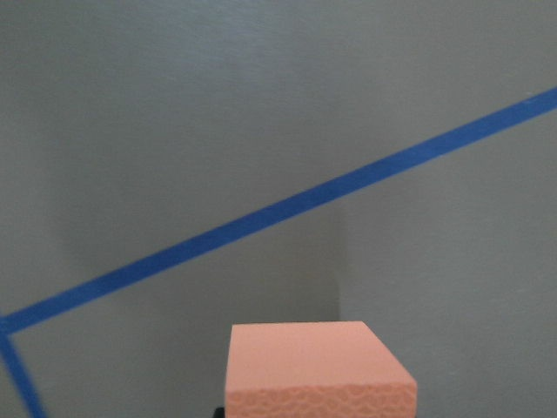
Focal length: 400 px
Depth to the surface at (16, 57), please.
19.7 cm

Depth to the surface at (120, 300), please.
20.3 cm

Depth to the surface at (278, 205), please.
20.2 cm

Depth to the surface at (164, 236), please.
20.2 cm

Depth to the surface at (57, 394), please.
20.4 cm

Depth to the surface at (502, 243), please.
20.6 cm

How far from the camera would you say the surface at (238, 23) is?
19.9 cm

